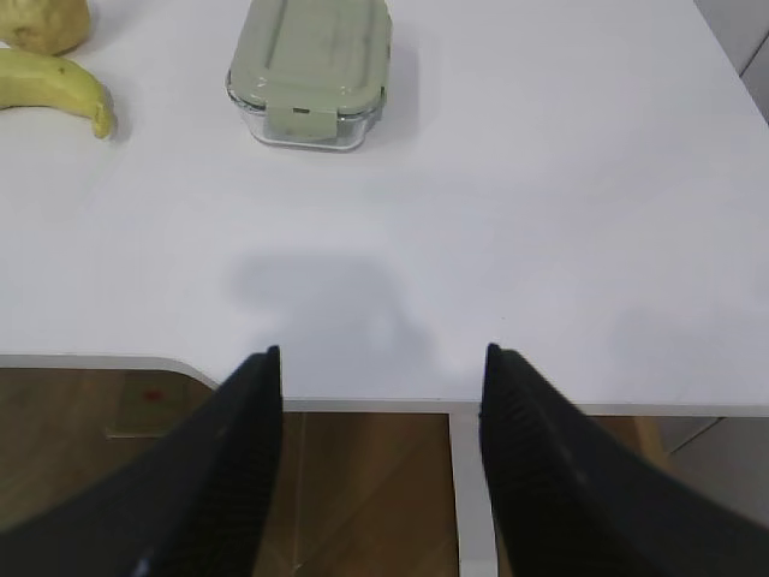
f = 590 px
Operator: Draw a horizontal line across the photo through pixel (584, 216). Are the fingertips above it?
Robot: No.
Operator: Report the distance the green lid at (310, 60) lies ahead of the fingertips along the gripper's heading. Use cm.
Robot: About 31.7 centimetres.
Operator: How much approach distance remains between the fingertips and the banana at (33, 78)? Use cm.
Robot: About 33.4 centimetres.
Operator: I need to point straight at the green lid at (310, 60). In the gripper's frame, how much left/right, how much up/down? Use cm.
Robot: 4.1 centimetres left, 3.5 centimetres up.
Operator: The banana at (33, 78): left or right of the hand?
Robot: Left.
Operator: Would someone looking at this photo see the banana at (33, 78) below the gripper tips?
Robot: No.
